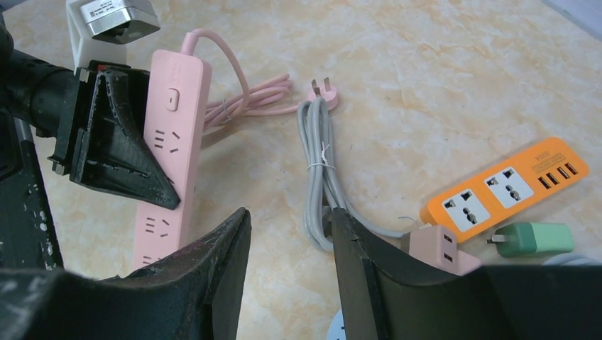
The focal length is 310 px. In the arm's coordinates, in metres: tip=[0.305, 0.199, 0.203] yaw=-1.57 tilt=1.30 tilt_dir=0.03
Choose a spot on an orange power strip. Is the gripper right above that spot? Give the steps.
Orange power strip: at (546, 168)
Spot straight below the gripper: (313, 266)
Gap right in the picture ≈ 0.233 m
Gap up in the picture ≈ 0.083 m
Picture right, in the arm's axes = (cos(yaw), sin(yaw)) = (cos(-1.57), sin(-1.57)) = (0.001, -1.000)
Picture up, in the arm's axes = (-sin(yaw), cos(yaw)) = (1.000, 0.001)
Move = gap right × picture right + gap up × picture up = 0.233 × (0.001, -1.000) + 0.083 × (1.000, 0.001) = (0.083, -0.233) m
Target = tip + move = (0.305, 0.199) + (0.083, -0.233) = (0.388, -0.034) m
Distance to move = √(0.083² + (-0.233)²) = 0.247 m
Lined up (within 0.02 m)? 0.247 ≥ 0.02, so no
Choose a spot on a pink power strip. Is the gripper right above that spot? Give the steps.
Pink power strip: at (180, 72)
Spot straight below the gripper: (313, 266)
Gap right in the picture ≈ -0.098 m
Gap up in the picture ≈ 0.134 m
Picture right, in the arm's axes = (cos(yaw), sin(yaw)) = (cos(-1.57), sin(-1.57)) = (0.001, -1.000)
Picture up, in the arm's axes = (-sin(yaw), cos(yaw)) = (1.000, 0.001)
Move = gap right × picture right + gap up × picture up = -0.098 × (0.001, -1.000) + 0.134 × (1.000, 0.001) = (0.134, 0.098) m
Target = tip + move = (0.305, 0.199) + (0.134, 0.098) = (0.439, 0.297) m
Distance to move = √(0.134² + 0.098²) = 0.166 m
Lined up (within 0.02 m)? 0.166 ≥ 0.02, so no
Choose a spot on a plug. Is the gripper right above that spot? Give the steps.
Plug: at (525, 239)
Spot straight below the gripper: (313, 266)
Gap right in the picture ≈ 0.191 m
Gap up in the picture ≈ 0.013 m
Picture right, in the arm's axes = (cos(yaw), sin(yaw)) = (cos(-1.57), sin(-1.57)) = (0.001, -1.000)
Picture up, in the arm's axes = (-sin(yaw), cos(yaw)) = (1.000, 0.001)
Move = gap right × picture right + gap up × picture up = 0.191 × (0.001, -1.000) + 0.013 × (1.000, 0.001) = (0.013, -0.191) m
Target = tip + move = (0.305, 0.199) + (0.013, -0.191) = (0.318, 0.008) m
Distance to move = √(0.013² + (-0.191)²) = 0.191 m
Lined up (within 0.02 m)? 0.191 ≥ 0.02, so no
